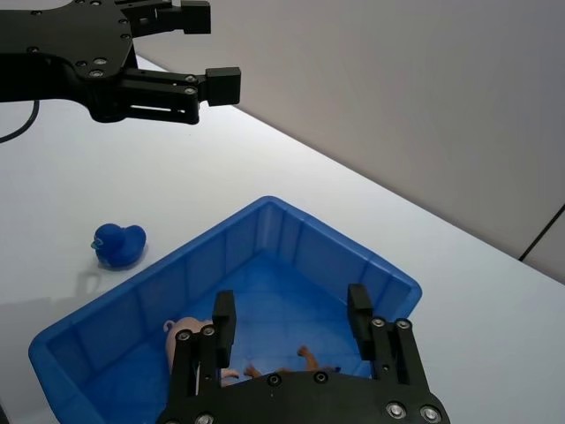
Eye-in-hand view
In this picture, how far from the camera is the spot at pixel (124, 231)?
A: 155 mm B: 237 mm C: 362 mm
C
Quick one: depth of the spot at pixel (119, 298)?
A: 527 mm B: 1073 mm C: 258 mm
C
I'd like the distance from the camera to the spot at pixel (516, 108).
A: 624 mm B: 395 mm
B
Depth of the spot at pixel (358, 246) from the viewer?
A: 234 mm B: 329 mm C: 462 mm
B
Tell me whether the spot at pixel (158, 246) is closer to the camera than the spot at pixel (193, 323).
A: Yes B: No
B
